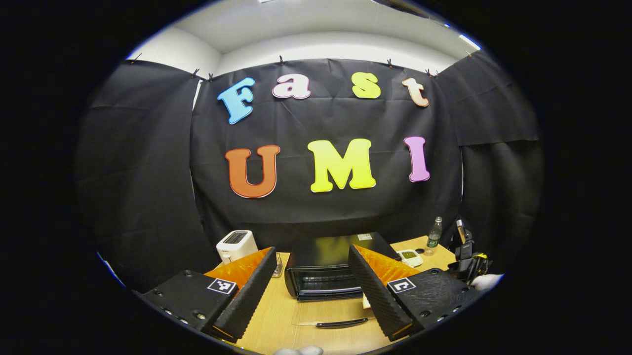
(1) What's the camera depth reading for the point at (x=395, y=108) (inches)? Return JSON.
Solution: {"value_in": 27.9}
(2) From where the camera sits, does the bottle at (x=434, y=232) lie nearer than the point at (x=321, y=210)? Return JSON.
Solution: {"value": true}
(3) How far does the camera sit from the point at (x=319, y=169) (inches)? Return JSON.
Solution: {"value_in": 29.4}
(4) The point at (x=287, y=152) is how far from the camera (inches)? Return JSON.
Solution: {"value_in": 29.6}
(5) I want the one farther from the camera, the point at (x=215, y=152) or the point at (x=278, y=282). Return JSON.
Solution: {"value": "point at (x=215, y=152)"}
